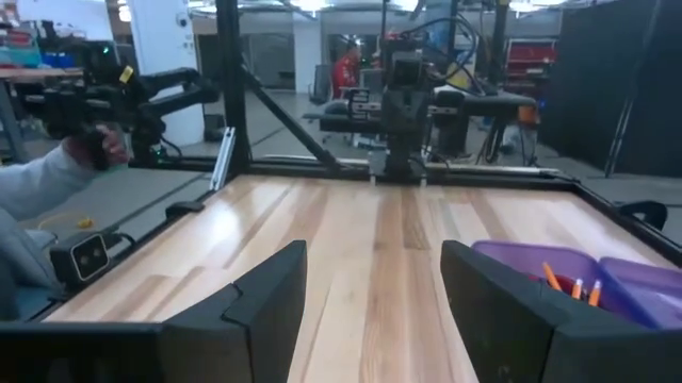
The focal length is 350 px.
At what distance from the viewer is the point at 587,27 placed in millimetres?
2804

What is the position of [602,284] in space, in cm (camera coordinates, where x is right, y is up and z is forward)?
(27.5, -9.6, 36.5)

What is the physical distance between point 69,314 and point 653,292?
633mm

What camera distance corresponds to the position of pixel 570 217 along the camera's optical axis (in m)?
0.59

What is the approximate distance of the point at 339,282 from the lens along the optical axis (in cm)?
40.8

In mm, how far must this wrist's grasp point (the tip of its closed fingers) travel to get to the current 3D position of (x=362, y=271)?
331

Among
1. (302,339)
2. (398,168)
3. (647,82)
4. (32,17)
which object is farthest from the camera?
(32,17)

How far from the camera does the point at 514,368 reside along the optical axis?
2.76 inches

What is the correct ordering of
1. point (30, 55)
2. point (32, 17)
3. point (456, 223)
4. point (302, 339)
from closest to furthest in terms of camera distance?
point (302, 339) < point (456, 223) < point (30, 55) < point (32, 17)

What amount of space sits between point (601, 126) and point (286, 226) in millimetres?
3183

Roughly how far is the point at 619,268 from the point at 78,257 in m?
0.62

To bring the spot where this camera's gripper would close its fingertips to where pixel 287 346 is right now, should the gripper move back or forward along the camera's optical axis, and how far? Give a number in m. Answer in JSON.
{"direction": "back", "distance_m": 0.027}

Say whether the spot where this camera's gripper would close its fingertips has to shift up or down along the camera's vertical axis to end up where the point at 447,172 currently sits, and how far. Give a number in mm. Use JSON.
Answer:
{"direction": "up", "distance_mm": 65}

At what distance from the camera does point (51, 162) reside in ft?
1.75

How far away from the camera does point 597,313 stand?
6.3 cm

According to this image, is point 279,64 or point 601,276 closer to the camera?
point 601,276

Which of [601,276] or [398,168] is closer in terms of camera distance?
[601,276]

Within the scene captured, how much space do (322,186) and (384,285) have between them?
0.35 meters

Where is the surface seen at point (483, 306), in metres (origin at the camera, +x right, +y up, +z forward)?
(0.033, -0.027, 0.081)

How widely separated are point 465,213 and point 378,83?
268 mm

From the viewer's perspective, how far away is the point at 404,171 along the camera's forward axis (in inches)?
29.10

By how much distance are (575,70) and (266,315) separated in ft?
12.03

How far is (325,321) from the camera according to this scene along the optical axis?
13.63 inches

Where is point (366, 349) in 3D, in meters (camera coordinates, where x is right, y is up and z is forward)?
(0.020, -0.141, 0.313)

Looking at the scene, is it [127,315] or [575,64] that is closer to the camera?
[127,315]

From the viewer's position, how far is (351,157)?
77.7 cm

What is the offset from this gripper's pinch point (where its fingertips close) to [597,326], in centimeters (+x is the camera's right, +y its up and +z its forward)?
(3.2, -0.4, -5.2)
